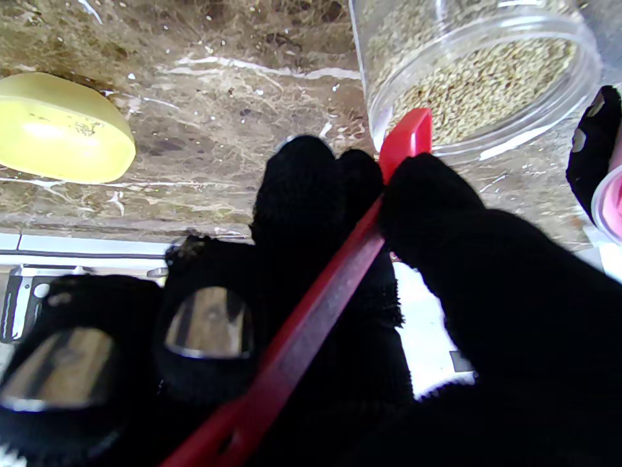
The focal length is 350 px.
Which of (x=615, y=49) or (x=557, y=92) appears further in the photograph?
(x=615, y=49)

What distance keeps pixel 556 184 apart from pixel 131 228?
0.544m

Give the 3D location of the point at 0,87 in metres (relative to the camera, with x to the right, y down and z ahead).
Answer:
(-0.173, -0.081, 0.183)

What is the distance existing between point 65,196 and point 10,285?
184mm

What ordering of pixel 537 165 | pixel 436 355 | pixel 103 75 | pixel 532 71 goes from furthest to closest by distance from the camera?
pixel 436 355, pixel 537 165, pixel 103 75, pixel 532 71

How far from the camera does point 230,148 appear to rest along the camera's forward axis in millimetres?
310

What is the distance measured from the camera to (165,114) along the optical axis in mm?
260

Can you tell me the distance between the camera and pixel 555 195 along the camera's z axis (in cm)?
48.2

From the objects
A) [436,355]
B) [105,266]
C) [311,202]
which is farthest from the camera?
[436,355]

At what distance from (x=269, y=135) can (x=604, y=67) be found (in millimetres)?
248

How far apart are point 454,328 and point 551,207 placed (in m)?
0.555

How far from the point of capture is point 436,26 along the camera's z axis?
0.432ft

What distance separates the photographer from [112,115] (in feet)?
0.706

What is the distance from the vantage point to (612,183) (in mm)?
184

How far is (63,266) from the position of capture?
0.474m

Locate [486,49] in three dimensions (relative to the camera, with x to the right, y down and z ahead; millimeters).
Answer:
(61, -64, 126)

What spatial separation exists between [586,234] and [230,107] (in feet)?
2.337

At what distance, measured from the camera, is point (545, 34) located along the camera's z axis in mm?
121

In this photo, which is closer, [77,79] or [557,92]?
[557,92]

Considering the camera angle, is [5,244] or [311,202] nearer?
[311,202]

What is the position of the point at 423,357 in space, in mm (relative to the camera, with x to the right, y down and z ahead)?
(195, 216, 635)

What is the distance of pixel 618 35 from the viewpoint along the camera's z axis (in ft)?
0.772

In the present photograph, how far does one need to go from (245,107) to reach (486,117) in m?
0.167
